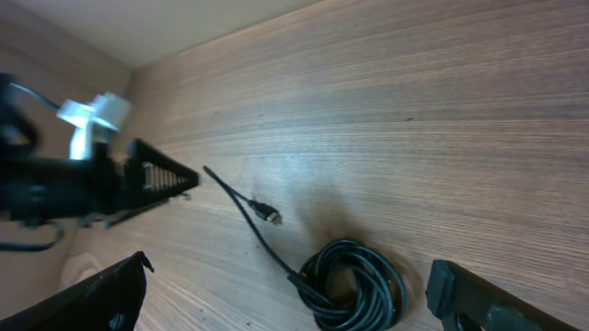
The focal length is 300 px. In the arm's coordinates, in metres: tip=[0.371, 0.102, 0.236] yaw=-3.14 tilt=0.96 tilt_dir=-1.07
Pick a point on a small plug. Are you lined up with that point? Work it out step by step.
Small plug: at (267, 212)
Spot straight below the gripper: (436, 279)
Offset right in the picture ≈ -0.216 m
Offset up in the picture ≈ 0.090 m
Picture right, in the arm's axes = (cos(yaw), sin(yaw)) = (cos(-3.14), sin(-3.14)) = (-1.000, -0.002)
Picture up, in the arm's axes = (-sin(yaw), cos(yaw)) = (0.002, -1.000)
Move = offset right × picture right + offset up × picture up = -0.216 × (-1.000, -0.002) + 0.090 × (0.002, -1.000) = (0.216, -0.090) m
Goal = tip + move = (0.371, 0.102) + (0.216, -0.090) = (0.587, 0.012) m
Distance to move = √(0.216² + (-0.090)²) = 0.234 m
Lined up (within 0.02 m)? 0.234 ≥ 0.02, so no
